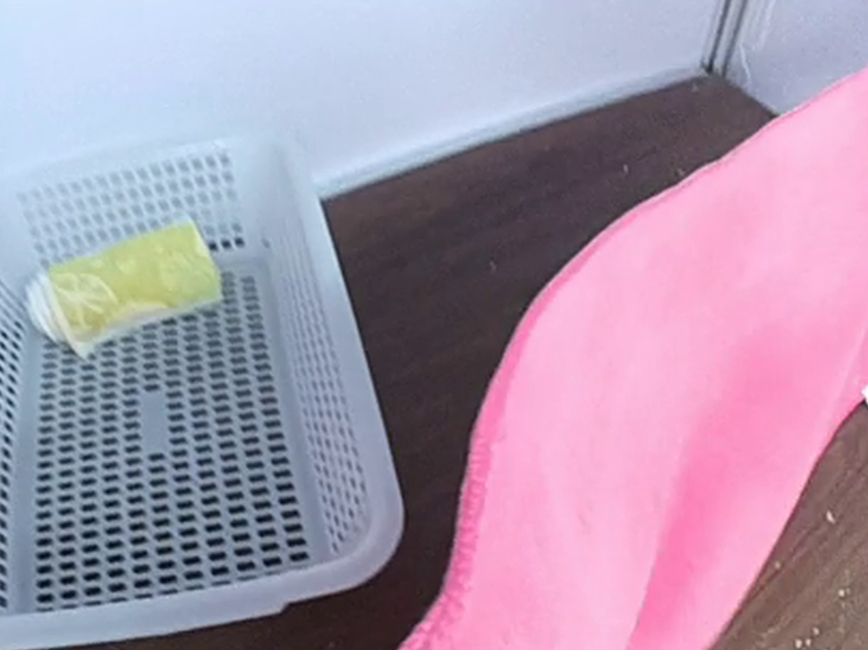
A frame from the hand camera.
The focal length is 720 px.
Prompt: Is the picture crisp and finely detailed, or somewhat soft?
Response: It is somewhat soft, with fine details blurred.

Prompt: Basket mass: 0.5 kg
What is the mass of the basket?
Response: The basket's mass is given as 0.5 kg.

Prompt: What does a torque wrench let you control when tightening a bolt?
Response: It lets you control how much torque, or turning force, is applied to the bolt.

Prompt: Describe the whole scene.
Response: A white plastic basket with a perforated base and sides sits on a dark brown surface, holding a yellow-green and white item. A large pink cloth stretches across the right side. Pale, plain panels stand behind them.

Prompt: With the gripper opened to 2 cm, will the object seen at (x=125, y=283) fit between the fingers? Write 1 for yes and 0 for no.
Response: 0

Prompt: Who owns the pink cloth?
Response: The photo can't show who owns it, so I can't tell.

